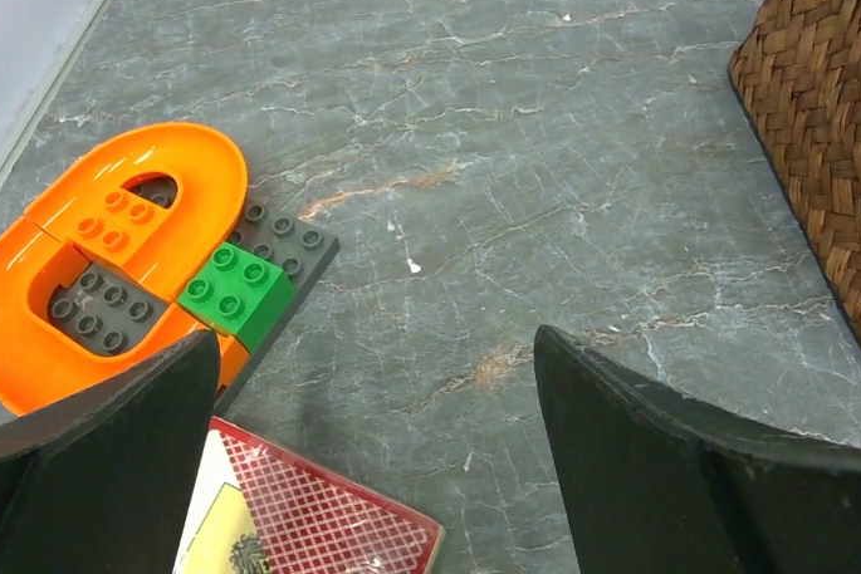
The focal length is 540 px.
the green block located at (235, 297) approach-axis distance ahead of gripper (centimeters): 4.3
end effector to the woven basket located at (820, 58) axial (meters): 0.116
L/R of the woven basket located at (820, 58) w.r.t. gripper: right
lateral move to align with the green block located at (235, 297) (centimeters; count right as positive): -5.3
